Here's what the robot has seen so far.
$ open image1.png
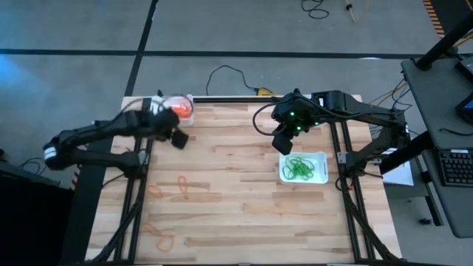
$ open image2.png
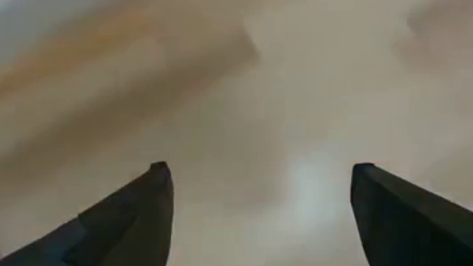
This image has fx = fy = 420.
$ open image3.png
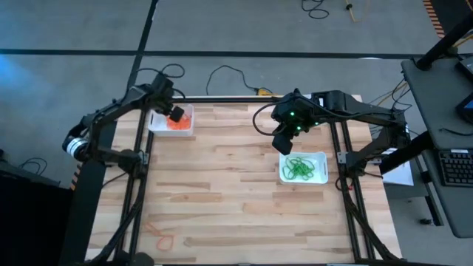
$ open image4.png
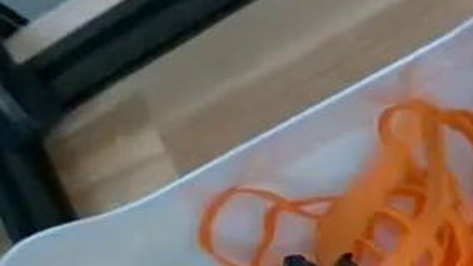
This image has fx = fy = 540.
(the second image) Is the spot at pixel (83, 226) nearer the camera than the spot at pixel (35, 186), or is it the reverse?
spot at pixel (83, 226)
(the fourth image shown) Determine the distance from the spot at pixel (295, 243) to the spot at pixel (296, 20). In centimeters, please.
8.8
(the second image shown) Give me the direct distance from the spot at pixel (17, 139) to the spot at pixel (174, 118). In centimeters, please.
9.4
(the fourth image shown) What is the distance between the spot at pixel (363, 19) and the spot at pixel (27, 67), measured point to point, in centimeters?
13.2
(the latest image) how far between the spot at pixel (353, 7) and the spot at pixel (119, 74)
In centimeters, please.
9.8
